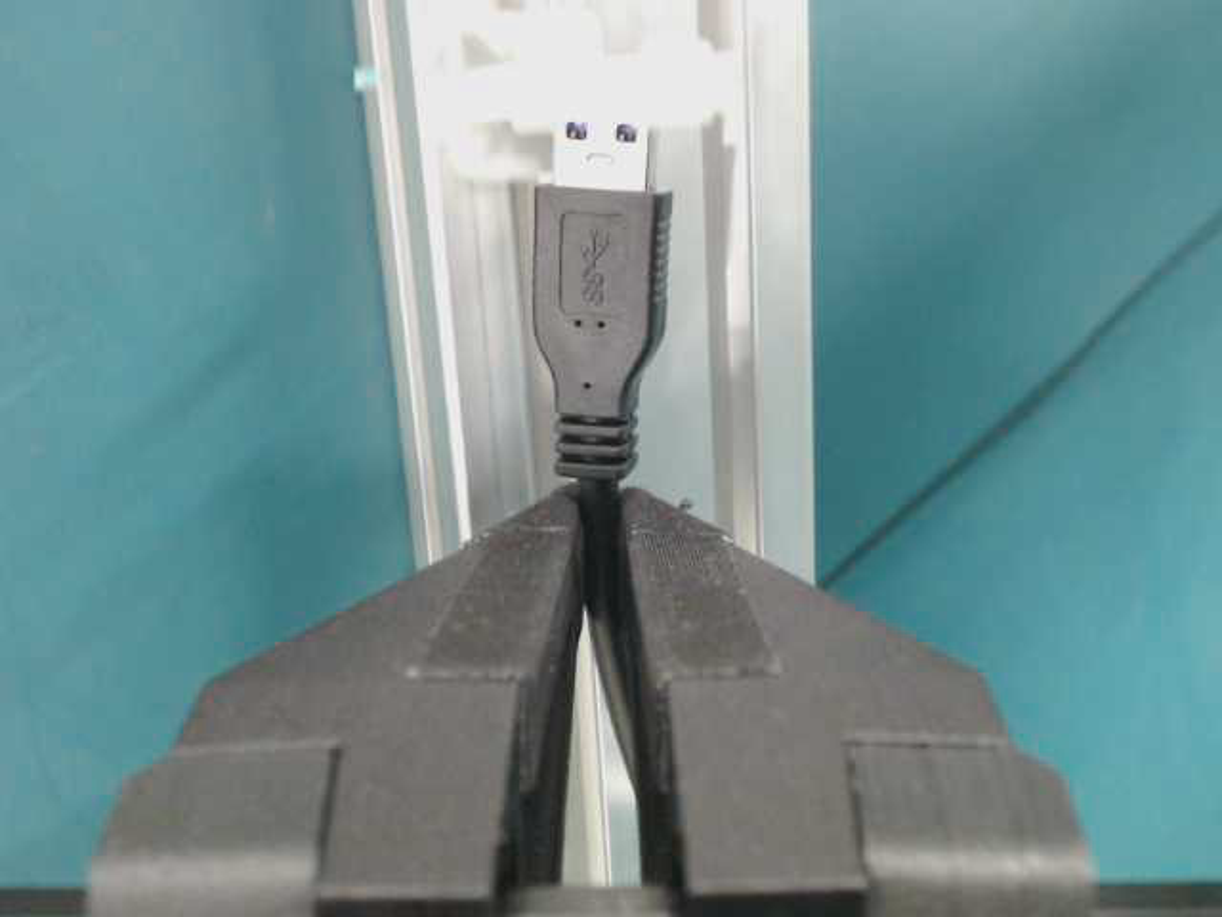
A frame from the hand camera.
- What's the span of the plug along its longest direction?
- 43 millimetres
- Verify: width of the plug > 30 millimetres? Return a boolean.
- false
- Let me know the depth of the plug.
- 147 millimetres
